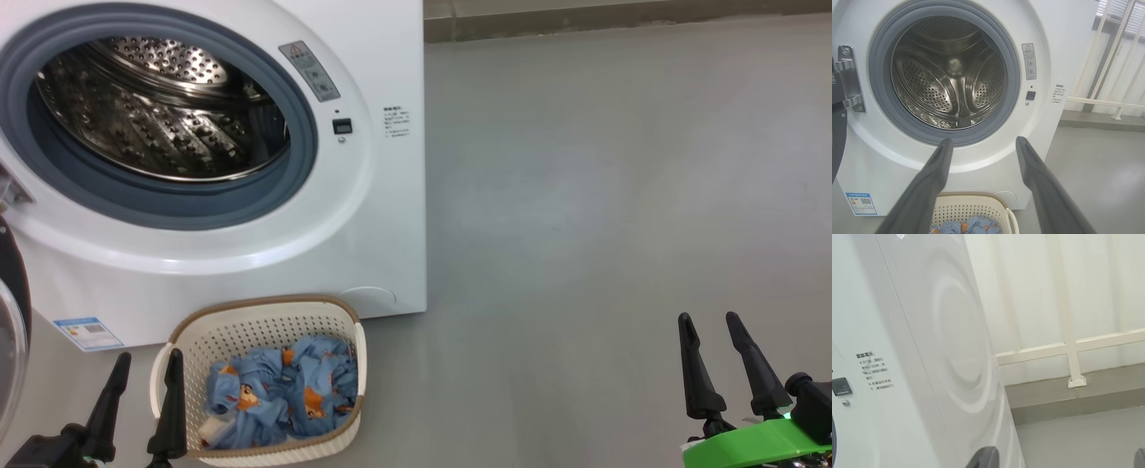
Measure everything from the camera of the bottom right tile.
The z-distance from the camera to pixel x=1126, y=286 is 1.26 m.
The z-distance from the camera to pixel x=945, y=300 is 0.62 m.
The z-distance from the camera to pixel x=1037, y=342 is 1.40 m.
